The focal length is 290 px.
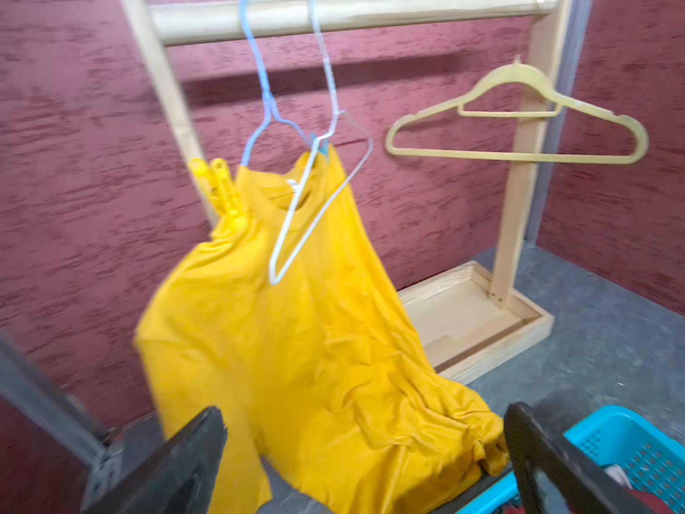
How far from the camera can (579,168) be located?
28.41 inches

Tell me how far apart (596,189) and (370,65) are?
2.178 ft

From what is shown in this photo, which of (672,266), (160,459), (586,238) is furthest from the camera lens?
(586,238)

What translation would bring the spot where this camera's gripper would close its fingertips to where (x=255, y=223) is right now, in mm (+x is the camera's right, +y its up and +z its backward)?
(-87, 79, -177)

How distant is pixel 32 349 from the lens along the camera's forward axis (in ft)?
1.628

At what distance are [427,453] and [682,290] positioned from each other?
0.697 meters

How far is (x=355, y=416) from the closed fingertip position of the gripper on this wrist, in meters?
0.422

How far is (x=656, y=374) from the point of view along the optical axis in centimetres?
49.3

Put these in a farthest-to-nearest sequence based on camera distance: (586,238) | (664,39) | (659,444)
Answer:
1. (586,238)
2. (664,39)
3. (659,444)

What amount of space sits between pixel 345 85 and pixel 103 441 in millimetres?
765

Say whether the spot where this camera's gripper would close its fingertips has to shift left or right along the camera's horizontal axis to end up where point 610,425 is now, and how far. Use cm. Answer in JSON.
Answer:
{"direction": "right", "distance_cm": 35.7}

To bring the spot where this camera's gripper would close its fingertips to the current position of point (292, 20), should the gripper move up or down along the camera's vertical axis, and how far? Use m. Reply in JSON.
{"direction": "up", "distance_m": 0.265}

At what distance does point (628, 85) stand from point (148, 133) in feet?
3.049

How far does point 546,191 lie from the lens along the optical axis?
82.1 centimetres

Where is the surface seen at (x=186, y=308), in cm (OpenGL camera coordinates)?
(-11.1, -3.4, -21.8)

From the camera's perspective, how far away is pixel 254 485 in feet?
0.993

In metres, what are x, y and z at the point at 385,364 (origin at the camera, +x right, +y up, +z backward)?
(0.080, -0.182, -0.520)

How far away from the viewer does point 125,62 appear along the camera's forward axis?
0.384 meters

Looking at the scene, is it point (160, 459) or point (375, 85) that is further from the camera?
point (375, 85)

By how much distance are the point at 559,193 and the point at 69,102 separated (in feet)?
3.441

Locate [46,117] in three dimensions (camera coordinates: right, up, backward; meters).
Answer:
(-0.360, 0.161, -0.383)

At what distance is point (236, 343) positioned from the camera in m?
0.278

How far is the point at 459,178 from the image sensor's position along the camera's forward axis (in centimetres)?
69.5

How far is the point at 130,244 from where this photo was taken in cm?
48.0

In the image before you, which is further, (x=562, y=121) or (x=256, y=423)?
(x=562, y=121)

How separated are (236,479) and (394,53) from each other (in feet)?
1.981

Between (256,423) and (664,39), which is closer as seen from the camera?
(256,423)
